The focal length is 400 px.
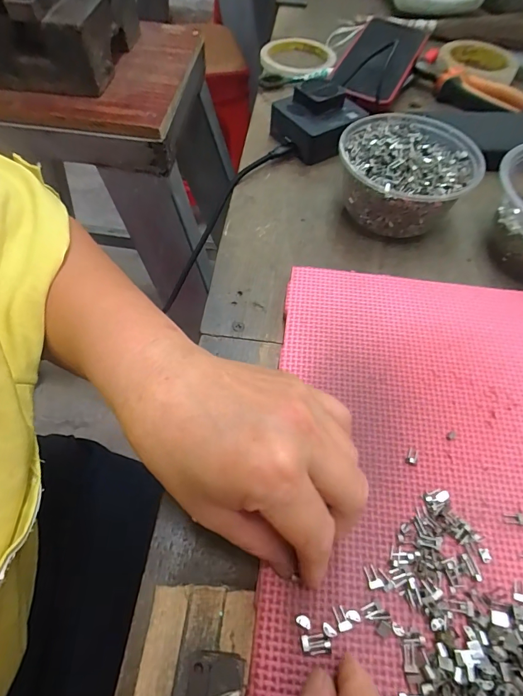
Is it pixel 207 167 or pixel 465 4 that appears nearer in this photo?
pixel 465 4

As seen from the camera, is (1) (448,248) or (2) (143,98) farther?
(2) (143,98)

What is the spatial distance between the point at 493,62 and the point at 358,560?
0.642m

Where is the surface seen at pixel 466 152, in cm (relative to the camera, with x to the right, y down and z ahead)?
(17.2, -16.4, 33.6)

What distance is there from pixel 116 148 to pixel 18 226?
1.077ft

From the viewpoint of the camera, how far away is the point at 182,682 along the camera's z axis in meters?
0.189

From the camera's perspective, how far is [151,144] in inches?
20.20

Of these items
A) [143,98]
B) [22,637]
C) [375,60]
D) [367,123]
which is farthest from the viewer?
[143,98]

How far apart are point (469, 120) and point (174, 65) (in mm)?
410

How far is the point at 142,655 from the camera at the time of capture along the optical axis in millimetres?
193

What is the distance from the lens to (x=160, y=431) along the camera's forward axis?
0.549 ft

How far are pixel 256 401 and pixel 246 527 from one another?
0.193 feet

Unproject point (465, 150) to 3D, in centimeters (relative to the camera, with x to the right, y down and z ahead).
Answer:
(17.3, -16.7, 33.8)

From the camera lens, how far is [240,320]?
30.3cm

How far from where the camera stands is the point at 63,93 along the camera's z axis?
511 millimetres

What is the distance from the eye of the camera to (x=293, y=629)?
190 mm

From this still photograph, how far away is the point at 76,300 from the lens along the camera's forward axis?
0.228 meters

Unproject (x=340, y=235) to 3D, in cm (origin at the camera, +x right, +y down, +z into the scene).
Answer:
(7.1, -10.1, 35.8)

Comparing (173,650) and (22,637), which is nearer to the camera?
(173,650)

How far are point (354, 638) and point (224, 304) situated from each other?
22.2cm

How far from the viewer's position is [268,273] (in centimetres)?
32.8

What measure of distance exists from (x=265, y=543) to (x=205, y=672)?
0.055 m

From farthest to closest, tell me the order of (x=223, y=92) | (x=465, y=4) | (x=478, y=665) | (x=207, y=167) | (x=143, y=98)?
(x=223, y=92) > (x=207, y=167) > (x=465, y=4) > (x=143, y=98) > (x=478, y=665)
